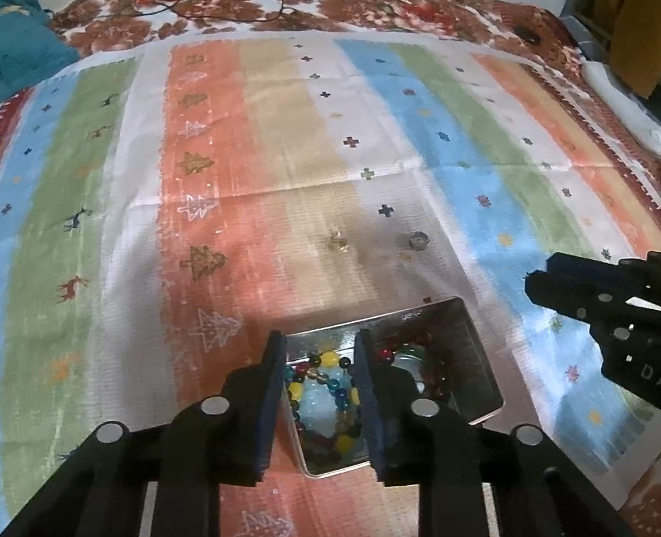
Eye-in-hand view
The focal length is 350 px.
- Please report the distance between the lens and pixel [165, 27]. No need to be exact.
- 548 mm
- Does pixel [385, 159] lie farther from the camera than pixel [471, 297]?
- Yep
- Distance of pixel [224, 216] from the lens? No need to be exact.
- 333 mm
